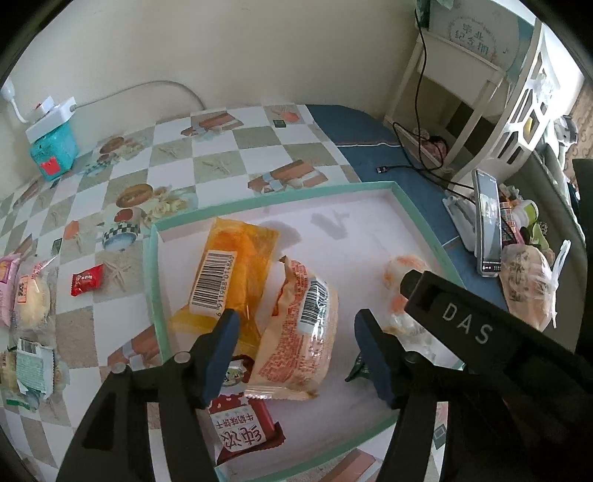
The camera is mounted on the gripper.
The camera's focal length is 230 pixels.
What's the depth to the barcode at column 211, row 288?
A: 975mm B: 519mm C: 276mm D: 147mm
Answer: D
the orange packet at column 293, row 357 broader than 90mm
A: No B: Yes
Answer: A
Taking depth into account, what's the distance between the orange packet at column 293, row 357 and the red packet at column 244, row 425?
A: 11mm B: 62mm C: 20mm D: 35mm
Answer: B
